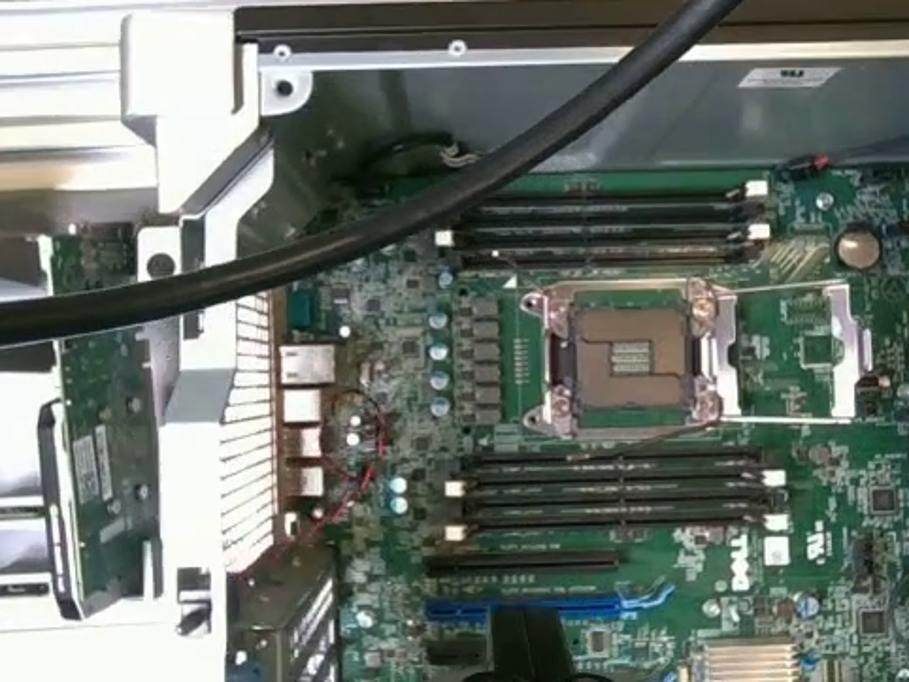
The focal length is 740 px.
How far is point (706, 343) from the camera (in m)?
0.354
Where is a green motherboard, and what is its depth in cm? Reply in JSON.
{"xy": [642, 379], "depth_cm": 35.7}
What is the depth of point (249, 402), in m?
0.286
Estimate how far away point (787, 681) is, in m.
0.348
